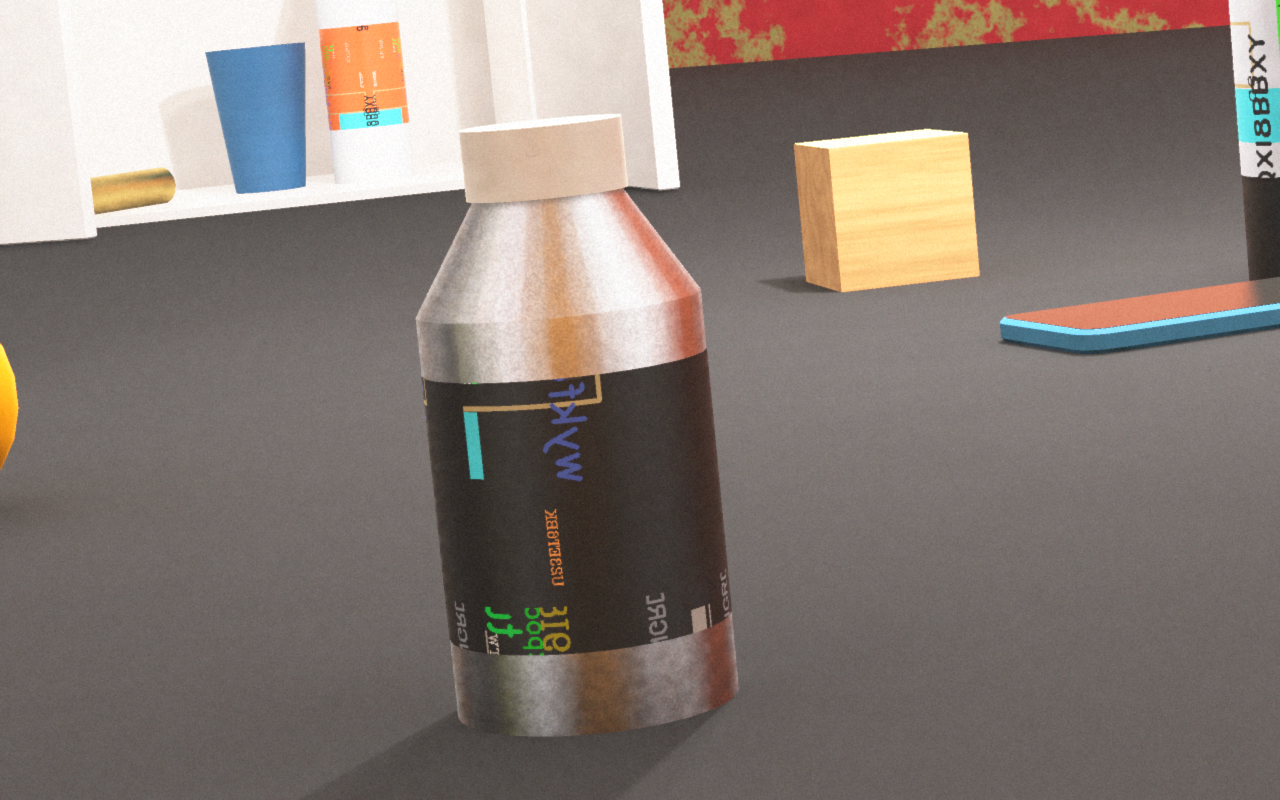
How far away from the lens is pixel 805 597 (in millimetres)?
672

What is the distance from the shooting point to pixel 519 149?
565mm

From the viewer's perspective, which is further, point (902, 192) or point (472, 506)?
point (902, 192)

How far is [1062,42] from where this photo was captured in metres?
4.183

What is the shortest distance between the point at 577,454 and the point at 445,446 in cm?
2.7

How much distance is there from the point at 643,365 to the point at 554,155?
0.134ft

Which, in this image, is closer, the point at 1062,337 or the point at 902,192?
the point at 1062,337

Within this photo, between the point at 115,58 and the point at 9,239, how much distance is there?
0.410 metres

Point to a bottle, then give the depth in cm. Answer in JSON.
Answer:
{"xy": [572, 447], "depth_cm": 56.0}

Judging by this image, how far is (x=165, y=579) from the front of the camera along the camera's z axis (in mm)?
770

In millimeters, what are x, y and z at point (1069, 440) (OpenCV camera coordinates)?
(115, 11, 848)

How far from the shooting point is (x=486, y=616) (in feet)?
1.875

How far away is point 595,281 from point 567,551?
0.048m

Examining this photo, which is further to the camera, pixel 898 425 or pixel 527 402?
pixel 898 425

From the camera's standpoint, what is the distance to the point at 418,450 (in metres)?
0.950

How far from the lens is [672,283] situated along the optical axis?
1.872 ft

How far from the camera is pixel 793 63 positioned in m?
4.420

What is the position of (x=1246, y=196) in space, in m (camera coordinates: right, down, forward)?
(0.225, -0.076, 1.172)
